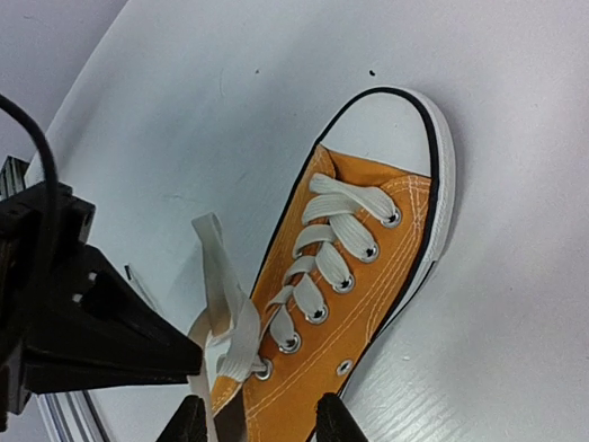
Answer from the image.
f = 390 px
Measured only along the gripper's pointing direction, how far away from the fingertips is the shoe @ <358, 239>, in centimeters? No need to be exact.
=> Around 8 centimeters.
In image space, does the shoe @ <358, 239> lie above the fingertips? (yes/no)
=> Yes.
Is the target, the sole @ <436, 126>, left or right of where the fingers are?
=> Right.
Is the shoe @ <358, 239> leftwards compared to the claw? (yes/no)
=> No.
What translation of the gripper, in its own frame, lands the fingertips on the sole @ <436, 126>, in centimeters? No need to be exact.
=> Right 8 centimeters, up 5 centimeters, forward 10 centimeters.
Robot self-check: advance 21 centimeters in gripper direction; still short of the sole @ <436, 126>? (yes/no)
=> No.
